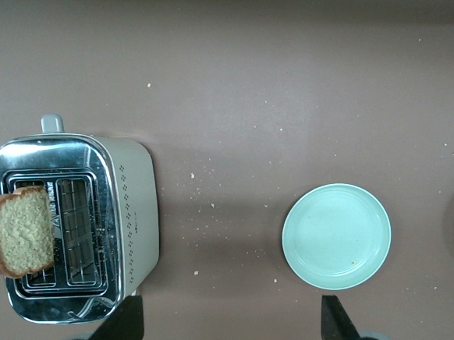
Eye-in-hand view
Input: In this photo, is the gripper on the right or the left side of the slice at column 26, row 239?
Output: right
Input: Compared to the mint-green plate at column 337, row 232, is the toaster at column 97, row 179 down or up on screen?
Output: up
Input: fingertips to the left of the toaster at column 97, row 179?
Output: no
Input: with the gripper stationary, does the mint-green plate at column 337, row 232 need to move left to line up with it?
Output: yes
